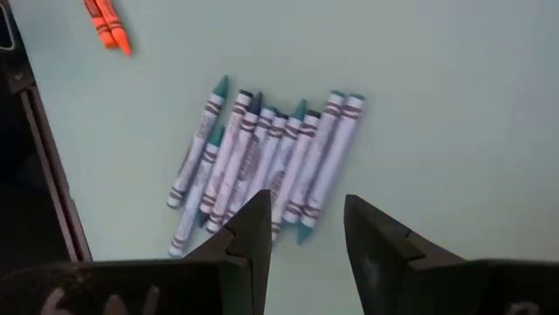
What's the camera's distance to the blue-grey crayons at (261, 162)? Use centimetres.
Approx. 17 centimeters
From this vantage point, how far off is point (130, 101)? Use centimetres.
Approx. 19 centimeters
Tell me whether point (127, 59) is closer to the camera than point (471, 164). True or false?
False
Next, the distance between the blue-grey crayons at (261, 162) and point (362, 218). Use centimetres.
Approx. 9 centimeters
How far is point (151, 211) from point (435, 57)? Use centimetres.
Approx. 19 centimeters
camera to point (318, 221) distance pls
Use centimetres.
Approx. 16 centimeters
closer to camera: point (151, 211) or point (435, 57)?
Point (435, 57)
